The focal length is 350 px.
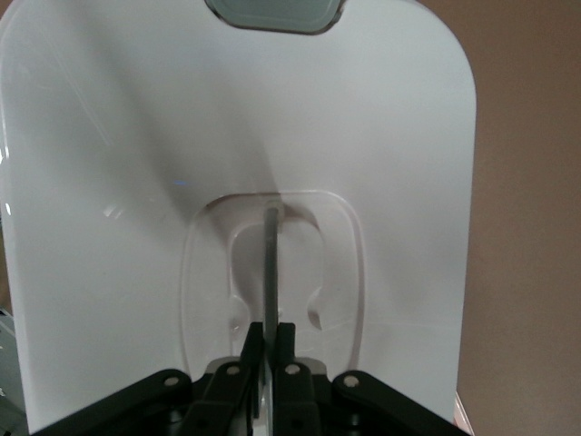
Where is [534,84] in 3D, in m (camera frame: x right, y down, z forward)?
(0.234, -0.133, 0.339)

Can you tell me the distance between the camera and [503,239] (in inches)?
16.88

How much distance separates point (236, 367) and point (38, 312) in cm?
9.8

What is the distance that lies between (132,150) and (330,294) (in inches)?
4.78

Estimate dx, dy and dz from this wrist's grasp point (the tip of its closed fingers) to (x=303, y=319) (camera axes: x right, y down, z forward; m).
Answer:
(0.016, -0.011, 0.022)

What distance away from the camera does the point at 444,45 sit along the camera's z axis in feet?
0.582

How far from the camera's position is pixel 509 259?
0.441 meters

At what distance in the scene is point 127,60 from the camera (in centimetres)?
14.9

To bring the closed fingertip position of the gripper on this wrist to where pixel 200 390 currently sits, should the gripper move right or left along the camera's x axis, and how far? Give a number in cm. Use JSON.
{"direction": "left", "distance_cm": 2.0}

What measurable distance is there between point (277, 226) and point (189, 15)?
0.327 feet

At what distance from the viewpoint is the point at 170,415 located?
0.107m

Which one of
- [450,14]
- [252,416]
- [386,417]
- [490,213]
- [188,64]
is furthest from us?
[490,213]

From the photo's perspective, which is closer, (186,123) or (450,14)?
(186,123)

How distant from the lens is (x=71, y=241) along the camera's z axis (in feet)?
0.505

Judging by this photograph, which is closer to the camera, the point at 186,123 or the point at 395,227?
the point at 186,123

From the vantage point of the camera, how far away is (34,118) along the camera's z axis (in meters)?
0.144

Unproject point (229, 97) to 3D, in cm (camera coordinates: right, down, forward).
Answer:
(-2.9, -5.7, 16.1)

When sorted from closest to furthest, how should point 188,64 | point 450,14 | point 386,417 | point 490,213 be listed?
1. point 386,417
2. point 188,64
3. point 450,14
4. point 490,213

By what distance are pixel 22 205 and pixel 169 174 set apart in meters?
0.061

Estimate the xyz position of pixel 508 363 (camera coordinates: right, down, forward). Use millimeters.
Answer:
(329, 217, 533)

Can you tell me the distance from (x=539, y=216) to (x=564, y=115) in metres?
0.116

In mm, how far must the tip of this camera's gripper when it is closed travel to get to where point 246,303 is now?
28

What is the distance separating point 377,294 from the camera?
7.71 inches

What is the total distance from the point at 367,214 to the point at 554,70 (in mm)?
287

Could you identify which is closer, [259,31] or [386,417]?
[386,417]

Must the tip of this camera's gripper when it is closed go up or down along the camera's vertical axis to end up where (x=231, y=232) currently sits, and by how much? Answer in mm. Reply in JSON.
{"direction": "up", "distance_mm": 57}

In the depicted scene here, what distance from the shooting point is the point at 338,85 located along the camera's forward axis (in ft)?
0.565
